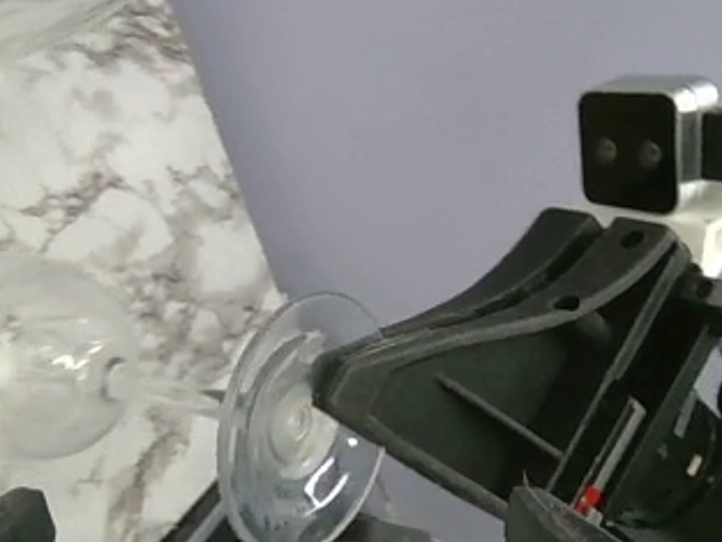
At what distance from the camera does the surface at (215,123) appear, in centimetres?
76.8 cm.
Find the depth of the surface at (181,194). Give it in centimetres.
65.3 cm.
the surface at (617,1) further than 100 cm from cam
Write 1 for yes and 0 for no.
0
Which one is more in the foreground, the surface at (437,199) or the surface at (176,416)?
The surface at (176,416).
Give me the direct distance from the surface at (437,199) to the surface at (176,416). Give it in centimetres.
28.3 cm.
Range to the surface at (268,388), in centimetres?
22.9 cm.
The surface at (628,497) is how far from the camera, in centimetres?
27.3 cm.
